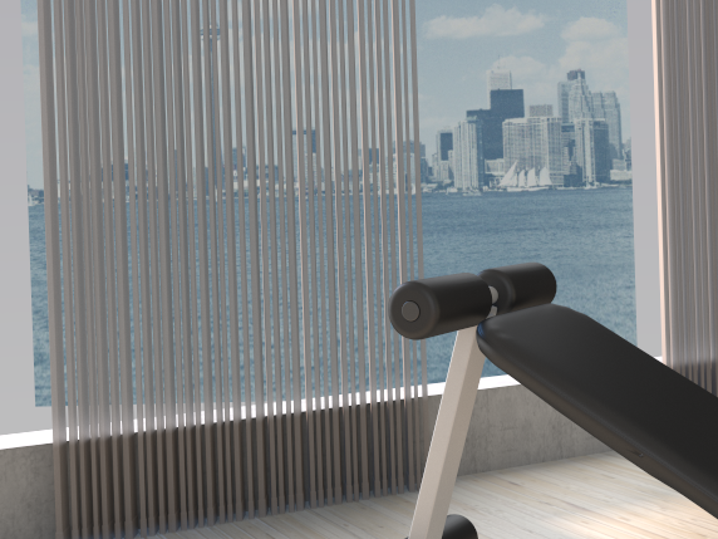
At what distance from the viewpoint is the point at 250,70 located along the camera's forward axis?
9.99 ft

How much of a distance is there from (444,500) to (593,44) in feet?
104

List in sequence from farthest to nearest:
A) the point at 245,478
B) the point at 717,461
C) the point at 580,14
the point at 580,14, the point at 245,478, the point at 717,461

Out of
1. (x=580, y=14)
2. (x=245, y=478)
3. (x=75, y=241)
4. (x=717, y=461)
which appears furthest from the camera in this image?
(x=580, y=14)

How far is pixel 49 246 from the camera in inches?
111

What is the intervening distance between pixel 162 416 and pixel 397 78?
118 cm

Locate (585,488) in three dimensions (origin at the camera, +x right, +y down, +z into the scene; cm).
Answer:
(67, 64, 331)

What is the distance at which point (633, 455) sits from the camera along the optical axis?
1.43 metres

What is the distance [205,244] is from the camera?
3020 millimetres

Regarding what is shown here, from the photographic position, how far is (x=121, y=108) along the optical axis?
9.56 ft

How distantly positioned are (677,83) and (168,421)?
6.76 feet

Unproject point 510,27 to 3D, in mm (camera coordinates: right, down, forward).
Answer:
(4387, -7026, 32007)

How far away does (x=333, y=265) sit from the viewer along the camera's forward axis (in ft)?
10.4

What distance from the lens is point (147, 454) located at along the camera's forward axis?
2954mm

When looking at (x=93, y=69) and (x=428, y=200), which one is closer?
(x=93, y=69)

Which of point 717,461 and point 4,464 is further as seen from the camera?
point 4,464

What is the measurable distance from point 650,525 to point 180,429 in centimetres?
126

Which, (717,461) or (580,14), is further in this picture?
(580,14)

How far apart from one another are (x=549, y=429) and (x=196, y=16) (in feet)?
5.68

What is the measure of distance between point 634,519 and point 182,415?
48.3 inches

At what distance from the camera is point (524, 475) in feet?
11.4

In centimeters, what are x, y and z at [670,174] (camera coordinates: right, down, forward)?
(105, -32, 374)

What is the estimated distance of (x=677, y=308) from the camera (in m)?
3.77
